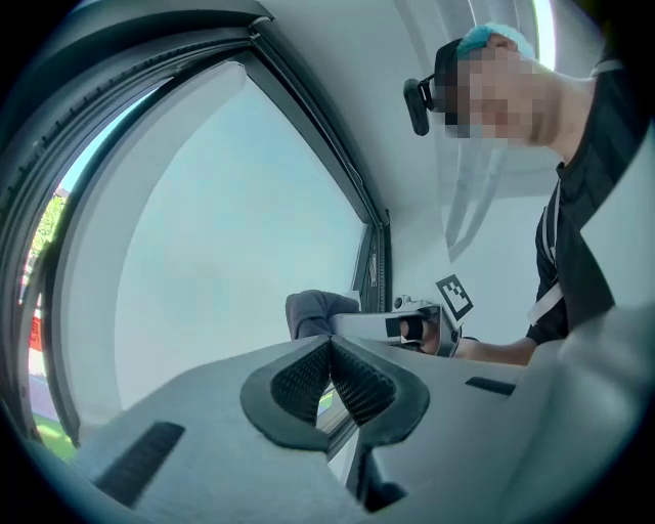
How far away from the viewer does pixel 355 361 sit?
79 mm

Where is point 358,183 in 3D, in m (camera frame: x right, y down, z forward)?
(0.111, -0.264, 0.486)

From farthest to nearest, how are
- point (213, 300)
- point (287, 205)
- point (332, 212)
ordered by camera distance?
point (332, 212) → point (287, 205) → point (213, 300)

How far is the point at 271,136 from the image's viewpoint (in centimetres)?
29.2

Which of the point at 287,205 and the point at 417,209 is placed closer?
the point at 287,205

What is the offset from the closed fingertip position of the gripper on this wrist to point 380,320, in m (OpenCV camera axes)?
(0.047, 0.007, 0.036)

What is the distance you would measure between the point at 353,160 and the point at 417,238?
0.433 meters

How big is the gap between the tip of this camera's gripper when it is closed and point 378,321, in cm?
5.7

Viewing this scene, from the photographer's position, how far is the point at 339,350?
9.3 cm

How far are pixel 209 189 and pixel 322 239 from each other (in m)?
0.332

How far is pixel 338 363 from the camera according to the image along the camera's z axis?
0.305 feet

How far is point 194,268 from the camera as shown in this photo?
207 millimetres

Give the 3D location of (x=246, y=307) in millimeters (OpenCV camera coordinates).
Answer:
(-162, 94, 286)

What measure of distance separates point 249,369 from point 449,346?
188mm

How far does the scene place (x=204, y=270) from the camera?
0.220 m

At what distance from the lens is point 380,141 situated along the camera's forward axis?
41.9 centimetres

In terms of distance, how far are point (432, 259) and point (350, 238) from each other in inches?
14.08

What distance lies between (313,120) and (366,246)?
0.519 m

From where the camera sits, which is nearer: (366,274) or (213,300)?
(213,300)

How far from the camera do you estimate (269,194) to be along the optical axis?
315 millimetres

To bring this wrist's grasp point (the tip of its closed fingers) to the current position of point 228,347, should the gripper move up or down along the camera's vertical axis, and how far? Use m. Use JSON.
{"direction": "down", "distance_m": 0.117}

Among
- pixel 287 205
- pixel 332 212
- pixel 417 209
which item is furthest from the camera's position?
pixel 417 209

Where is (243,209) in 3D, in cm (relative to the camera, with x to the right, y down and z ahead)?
(-16.0, -10.1, 27.0)

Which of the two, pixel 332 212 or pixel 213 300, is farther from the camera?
pixel 332 212

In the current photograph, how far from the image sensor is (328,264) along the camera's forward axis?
0.511 m

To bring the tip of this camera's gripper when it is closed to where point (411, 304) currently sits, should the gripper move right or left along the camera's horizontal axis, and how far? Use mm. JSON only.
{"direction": "right", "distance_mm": 104}

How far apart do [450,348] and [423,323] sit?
4.3 centimetres
